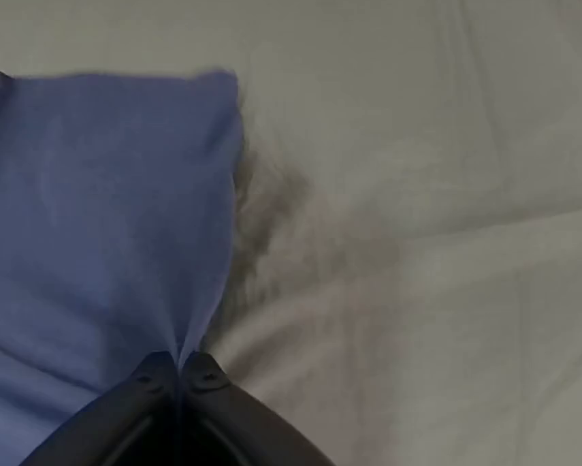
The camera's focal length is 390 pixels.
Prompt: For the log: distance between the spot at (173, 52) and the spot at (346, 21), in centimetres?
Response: 13.9 cm

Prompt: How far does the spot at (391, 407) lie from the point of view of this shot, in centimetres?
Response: 17.4 cm

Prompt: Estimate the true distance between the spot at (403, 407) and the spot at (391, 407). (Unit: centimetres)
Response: 0.7 cm

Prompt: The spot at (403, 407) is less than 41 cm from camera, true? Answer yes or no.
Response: yes

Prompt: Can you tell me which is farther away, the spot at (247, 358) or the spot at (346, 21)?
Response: the spot at (346, 21)

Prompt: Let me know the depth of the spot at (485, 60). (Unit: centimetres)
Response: 28.0 cm

